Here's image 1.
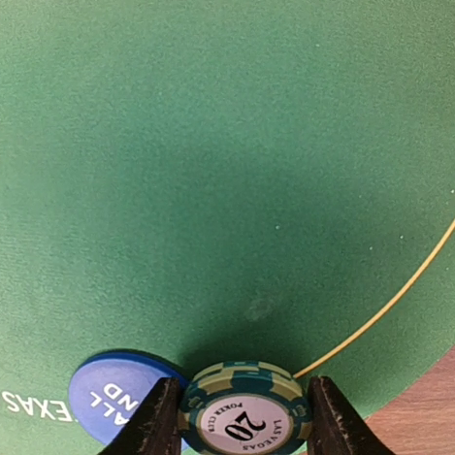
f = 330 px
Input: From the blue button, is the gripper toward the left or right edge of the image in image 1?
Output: right
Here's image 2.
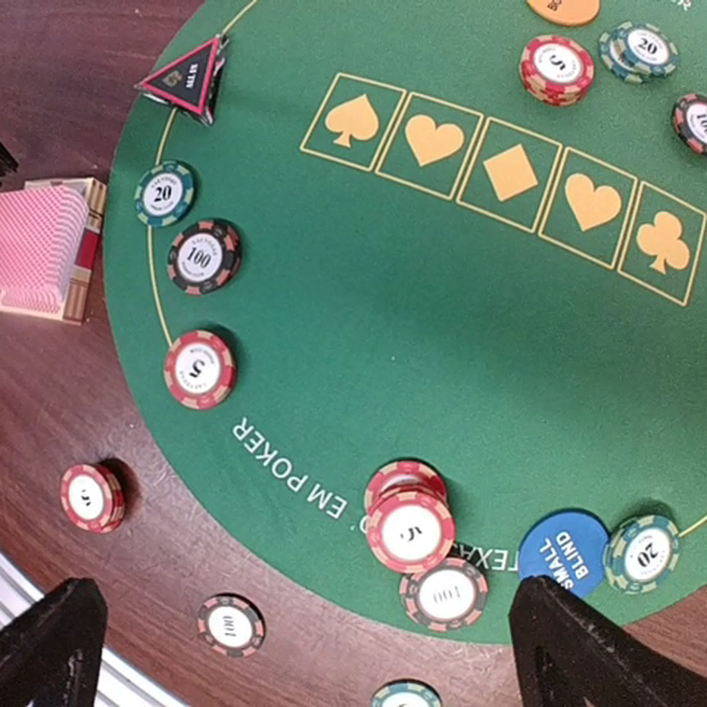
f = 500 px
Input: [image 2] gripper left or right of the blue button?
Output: left
